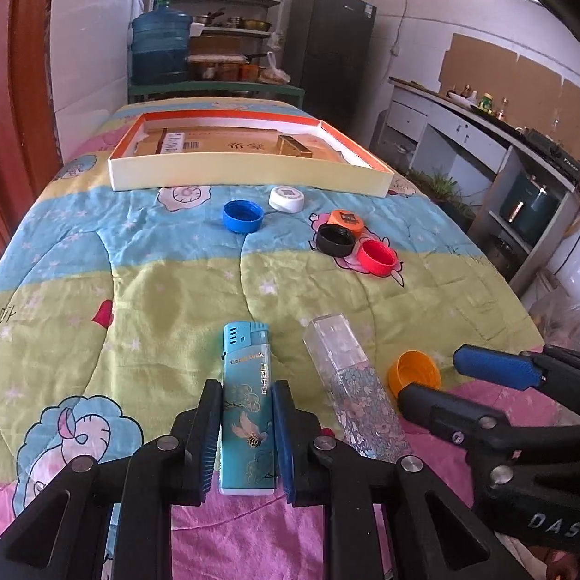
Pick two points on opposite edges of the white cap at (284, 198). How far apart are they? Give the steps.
Actual span ≈ 3.0 cm
Edge pixels: (269, 194), (303, 204)
Span in the image = √((303 − 269)² + (204 − 194)²) = 35 px
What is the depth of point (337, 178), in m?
0.263
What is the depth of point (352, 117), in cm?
198.6
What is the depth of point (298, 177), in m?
0.257
